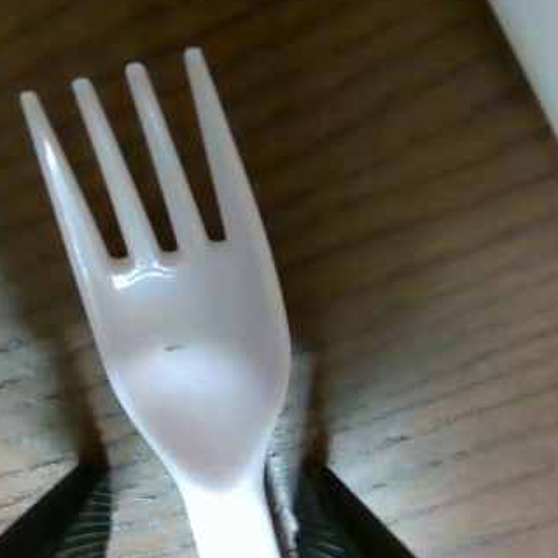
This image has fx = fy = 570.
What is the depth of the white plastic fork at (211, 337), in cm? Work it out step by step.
Actual size ~ 2.6 cm
Endpoints: (105, 370), (284, 315)
Apparent size = sqrt((284 - 105)**2 + (370 - 315)**2) = 187 px
Distance = focal length * actual size / apparent size = 570 * 2.6 / 187 = 7.9 cm
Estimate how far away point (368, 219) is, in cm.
7.1
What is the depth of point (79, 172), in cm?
6.9
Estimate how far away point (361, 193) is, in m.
0.069
